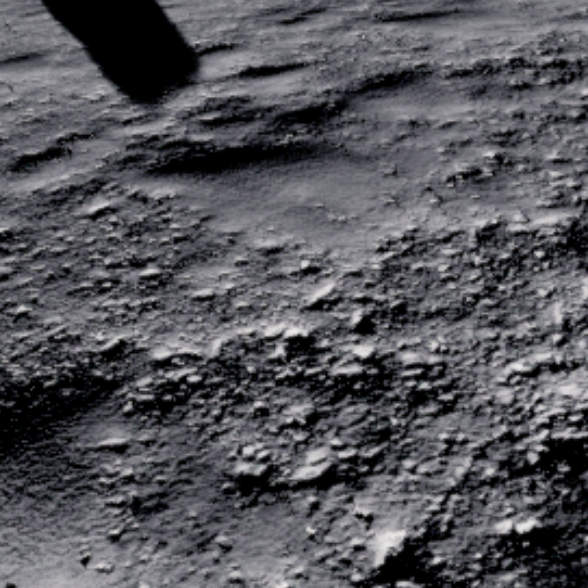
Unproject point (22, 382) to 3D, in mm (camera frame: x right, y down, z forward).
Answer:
(-1094, 351, 2715)

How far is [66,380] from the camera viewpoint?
2714mm

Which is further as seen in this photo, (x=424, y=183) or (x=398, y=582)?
(x=424, y=183)

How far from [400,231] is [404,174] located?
67 cm

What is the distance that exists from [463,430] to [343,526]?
0.56 metres

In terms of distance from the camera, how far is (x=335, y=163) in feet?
14.2

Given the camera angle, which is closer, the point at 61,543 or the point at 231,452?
the point at 61,543

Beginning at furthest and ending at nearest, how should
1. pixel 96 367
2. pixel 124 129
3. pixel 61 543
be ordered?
pixel 124 129 → pixel 96 367 → pixel 61 543

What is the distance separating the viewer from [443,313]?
298 cm

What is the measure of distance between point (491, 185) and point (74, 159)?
2.71 metres

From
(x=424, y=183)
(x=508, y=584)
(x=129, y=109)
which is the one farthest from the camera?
(x=129, y=109)

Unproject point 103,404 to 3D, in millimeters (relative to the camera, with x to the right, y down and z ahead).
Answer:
(-728, 410, 2591)

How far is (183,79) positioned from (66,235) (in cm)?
281

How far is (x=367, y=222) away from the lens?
12.1 ft

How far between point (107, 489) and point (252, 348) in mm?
839

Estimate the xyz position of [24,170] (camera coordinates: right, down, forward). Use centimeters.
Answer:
(-185, -85, 453)

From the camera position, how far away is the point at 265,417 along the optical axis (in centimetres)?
250

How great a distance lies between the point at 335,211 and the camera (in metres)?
3.80

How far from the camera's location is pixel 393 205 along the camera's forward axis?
383 cm

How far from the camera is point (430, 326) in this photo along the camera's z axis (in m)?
2.91

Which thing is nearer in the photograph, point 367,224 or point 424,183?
point 367,224

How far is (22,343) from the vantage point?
116 inches

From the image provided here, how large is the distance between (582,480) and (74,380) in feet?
5.91
